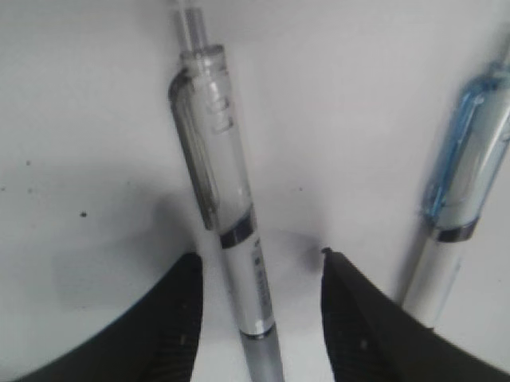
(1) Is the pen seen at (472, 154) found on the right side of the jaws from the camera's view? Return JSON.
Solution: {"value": true}
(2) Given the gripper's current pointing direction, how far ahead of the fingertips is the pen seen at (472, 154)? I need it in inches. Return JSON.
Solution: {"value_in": 0.2}
